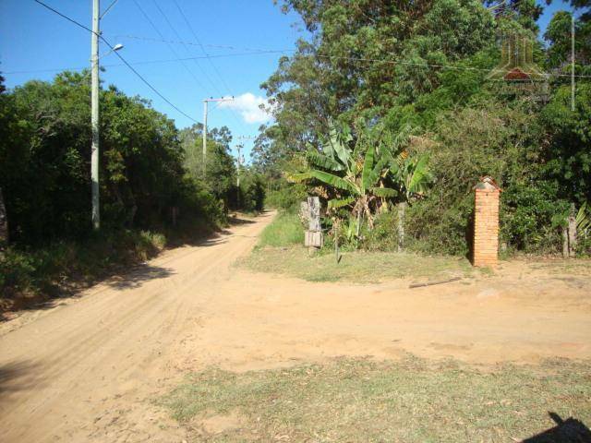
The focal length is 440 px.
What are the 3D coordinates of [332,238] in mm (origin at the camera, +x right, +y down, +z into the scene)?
(1225, 560, 14375)

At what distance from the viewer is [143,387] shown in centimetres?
503

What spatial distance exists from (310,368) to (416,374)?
125 centimetres

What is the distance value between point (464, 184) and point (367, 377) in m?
8.72

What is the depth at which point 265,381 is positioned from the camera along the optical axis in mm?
5012

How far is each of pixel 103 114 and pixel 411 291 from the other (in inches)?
471

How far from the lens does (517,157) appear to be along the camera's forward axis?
475 inches

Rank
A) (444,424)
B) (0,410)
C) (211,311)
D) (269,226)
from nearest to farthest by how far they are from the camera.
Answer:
(444,424) < (0,410) < (211,311) < (269,226)

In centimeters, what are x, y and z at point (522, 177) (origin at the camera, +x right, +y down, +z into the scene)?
(613, -119, 1187)

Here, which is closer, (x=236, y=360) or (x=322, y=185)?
(x=236, y=360)

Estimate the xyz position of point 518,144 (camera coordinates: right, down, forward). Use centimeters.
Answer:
(628, -217, 1236)

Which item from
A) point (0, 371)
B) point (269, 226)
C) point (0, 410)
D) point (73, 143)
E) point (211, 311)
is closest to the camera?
point (0, 410)

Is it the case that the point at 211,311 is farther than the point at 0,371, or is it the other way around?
the point at 211,311

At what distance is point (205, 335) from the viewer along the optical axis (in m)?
6.93

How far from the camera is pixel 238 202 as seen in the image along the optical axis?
47562mm

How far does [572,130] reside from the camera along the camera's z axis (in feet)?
35.5

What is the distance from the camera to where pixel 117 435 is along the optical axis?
402 cm

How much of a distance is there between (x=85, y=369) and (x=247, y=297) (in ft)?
14.2

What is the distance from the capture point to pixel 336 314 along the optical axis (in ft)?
26.1

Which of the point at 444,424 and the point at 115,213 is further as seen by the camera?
the point at 115,213

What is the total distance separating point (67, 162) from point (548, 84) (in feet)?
52.0

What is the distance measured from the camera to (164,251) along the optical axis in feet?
58.3

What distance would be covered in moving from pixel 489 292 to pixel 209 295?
19.3 ft
